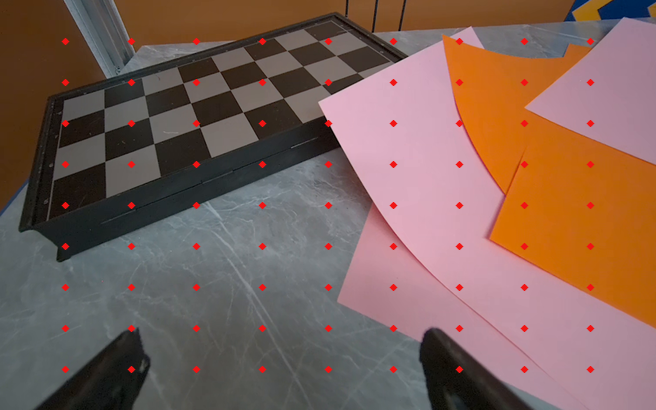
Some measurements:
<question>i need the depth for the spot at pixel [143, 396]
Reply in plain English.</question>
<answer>14.3cm, roughly.</answer>
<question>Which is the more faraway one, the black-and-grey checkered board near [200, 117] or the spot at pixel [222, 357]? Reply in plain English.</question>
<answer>The black-and-grey checkered board near [200, 117] is further away.</answer>
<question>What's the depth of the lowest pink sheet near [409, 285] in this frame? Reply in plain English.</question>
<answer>That's 18.5cm.</answer>
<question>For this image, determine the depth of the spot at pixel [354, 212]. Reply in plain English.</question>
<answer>21.4cm.</answer>
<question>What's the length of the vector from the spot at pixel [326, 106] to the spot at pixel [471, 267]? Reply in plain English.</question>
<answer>Somewhere around 12.7cm.</answer>
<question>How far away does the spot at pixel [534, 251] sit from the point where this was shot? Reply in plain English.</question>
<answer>It's roughly 20.2cm from the lens.</answer>
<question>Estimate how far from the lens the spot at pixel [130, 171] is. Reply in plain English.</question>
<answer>17.9cm, roughly.</answer>
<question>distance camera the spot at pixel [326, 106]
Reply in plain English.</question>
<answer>It's roughly 18.8cm from the lens.</answer>
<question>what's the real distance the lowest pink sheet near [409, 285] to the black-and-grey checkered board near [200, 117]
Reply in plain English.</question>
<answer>Just about 18.3cm.</answer>
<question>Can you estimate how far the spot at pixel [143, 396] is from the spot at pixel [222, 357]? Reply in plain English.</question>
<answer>About 4.2cm apart.</answer>
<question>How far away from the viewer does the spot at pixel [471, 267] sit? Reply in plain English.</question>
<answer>It's about 19.3cm away.</answer>
